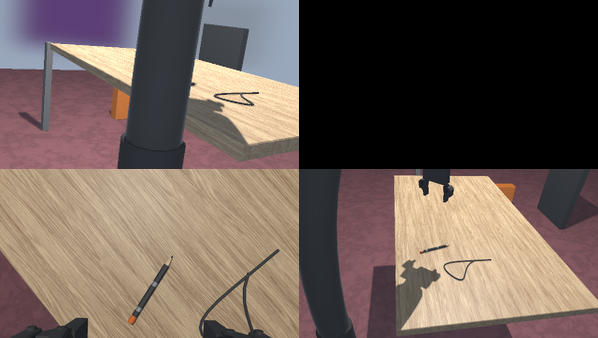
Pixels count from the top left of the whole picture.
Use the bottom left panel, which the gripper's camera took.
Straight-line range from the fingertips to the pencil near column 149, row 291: 0.219 meters.
